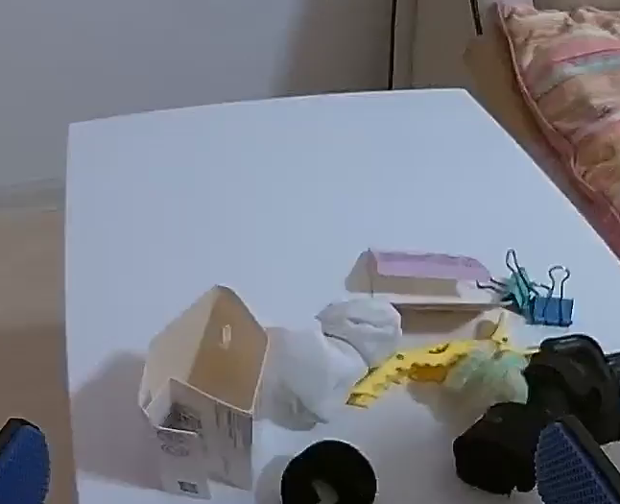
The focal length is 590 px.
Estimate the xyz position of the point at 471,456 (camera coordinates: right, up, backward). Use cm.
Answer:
(6.8, -8.5, -23.0)

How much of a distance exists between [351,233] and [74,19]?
2.422 feet

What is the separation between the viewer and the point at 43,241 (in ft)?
3.312

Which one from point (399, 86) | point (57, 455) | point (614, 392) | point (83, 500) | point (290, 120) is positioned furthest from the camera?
point (399, 86)

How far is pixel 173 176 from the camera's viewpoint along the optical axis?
0.382 m

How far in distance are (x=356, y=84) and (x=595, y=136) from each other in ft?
1.852

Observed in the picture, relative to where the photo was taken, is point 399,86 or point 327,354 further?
point 399,86

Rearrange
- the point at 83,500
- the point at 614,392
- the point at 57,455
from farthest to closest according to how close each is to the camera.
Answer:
the point at 57,455 > the point at 614,392 > the point at 83,500

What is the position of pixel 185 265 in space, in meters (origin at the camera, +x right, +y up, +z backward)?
(-0.069, -0.007, -0.324)

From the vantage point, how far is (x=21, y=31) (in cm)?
83.2

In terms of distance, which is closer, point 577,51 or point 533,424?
point 533,424

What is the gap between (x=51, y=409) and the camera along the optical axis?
769 mm

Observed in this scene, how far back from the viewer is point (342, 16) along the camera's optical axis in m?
0.988

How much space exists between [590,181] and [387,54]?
0.565 m

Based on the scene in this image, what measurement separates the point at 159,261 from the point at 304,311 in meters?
0.088

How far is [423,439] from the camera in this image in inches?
10.08

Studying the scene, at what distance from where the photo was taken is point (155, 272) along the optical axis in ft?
1.044

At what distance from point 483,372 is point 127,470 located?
0.163 metres

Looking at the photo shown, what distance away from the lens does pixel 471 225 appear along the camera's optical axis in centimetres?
37.2

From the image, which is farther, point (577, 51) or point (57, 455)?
point (57, 455)

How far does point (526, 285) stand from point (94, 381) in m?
0.241

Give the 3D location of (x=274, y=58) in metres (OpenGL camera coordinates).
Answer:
(-0.063, 0.346, -1.011)

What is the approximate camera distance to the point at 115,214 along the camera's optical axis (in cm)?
35.1
